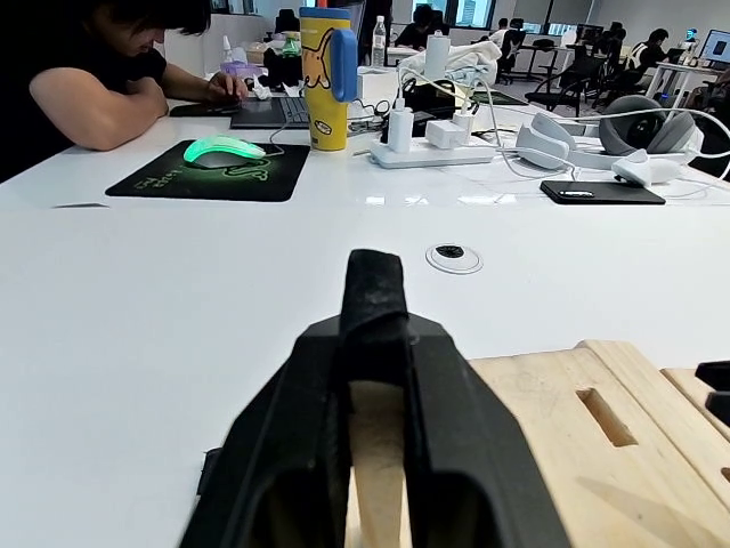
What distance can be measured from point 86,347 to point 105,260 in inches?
4.92

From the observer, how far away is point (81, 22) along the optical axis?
64.7 centimetres

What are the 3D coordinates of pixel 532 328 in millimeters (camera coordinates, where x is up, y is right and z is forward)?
(-23, 129, 279)

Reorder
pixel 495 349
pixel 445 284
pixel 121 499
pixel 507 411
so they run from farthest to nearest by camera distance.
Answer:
pixel 445 284 → pixel 495 349 → pixel 121 499 → pixel 507 411

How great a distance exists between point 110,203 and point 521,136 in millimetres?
682

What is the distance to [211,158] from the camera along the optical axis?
558mm

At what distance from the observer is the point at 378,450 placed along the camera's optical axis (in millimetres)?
78

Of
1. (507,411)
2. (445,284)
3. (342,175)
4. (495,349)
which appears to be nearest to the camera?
(507,411)

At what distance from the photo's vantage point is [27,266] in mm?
317

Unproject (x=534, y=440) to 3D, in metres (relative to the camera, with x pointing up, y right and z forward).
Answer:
(-0.071, 0.082, 0.176)

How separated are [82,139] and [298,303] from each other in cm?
60.0

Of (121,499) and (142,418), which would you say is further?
(142,418)

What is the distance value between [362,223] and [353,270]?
1.126ft

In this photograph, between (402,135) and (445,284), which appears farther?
(402,135)

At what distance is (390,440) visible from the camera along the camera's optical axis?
76mm

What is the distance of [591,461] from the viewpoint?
0.550 ft

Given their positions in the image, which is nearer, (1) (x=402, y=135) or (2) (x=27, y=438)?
(2) (x=27, y=438)

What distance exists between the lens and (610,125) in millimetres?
694

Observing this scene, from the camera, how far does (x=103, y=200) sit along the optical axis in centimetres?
45.0

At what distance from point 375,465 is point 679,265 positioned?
440mm

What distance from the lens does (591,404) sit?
0.205 m

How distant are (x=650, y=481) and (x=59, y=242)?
508mm

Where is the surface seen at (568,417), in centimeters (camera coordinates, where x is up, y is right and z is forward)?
(-6.3, 10.6, 18.8)
